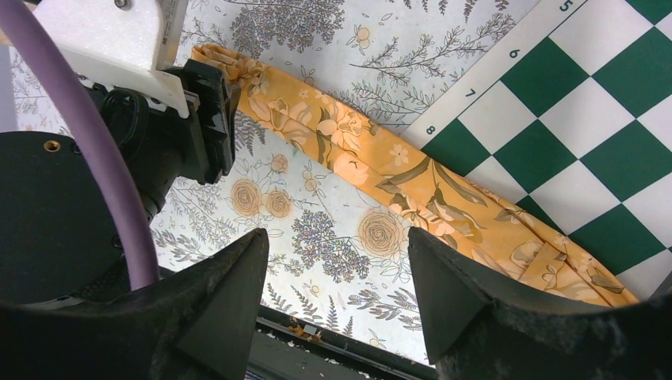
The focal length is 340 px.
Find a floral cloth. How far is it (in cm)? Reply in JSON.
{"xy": [482, 225], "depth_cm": 24.6}
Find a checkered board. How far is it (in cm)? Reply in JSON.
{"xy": [549, 124], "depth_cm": 22.6}
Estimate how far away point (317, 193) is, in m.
0.315
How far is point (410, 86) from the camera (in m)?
0.264
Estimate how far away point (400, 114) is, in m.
0.271
